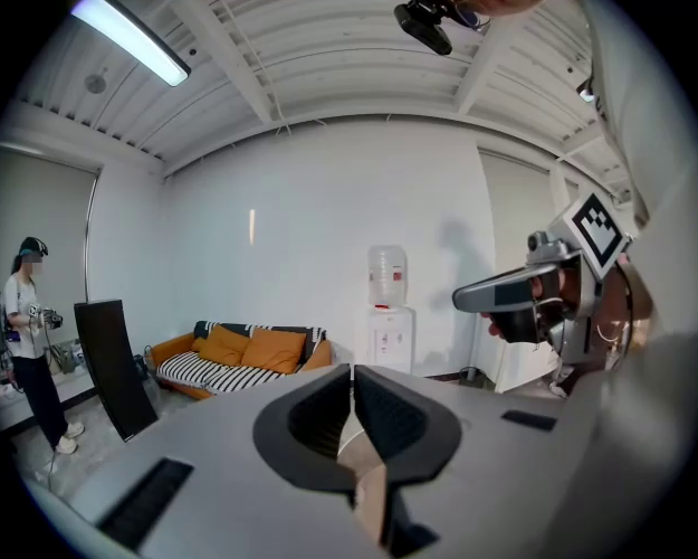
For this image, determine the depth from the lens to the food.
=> Food not found.
